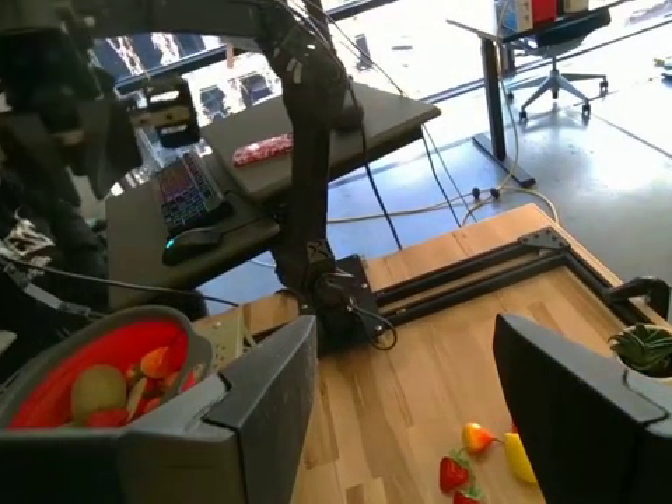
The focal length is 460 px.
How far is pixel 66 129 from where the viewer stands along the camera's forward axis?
341mm

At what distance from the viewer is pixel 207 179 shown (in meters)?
1.160

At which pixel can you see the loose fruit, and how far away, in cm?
(475, 434), 49.5 cm

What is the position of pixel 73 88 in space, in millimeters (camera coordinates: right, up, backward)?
(-189, 118, -342)

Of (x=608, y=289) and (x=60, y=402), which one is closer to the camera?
(x=60, y=402)

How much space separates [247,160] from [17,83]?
2.371 feet

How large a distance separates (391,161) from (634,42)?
228.6 cm

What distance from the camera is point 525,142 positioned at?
9.253 ft

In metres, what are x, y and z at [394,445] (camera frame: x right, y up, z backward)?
(0.071, -0.235, -0.544)

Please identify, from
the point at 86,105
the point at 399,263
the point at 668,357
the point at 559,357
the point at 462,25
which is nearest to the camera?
the point at 559,357

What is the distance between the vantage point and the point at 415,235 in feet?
7.736

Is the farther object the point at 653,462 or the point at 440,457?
the point at 440,457

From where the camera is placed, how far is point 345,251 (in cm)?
244.2

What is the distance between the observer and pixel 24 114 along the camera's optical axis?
1.061ft

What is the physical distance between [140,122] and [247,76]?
2.919 m

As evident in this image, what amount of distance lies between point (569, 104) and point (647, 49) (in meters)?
0.946

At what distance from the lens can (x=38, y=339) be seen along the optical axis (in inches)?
24.03

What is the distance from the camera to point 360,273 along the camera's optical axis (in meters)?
0.790
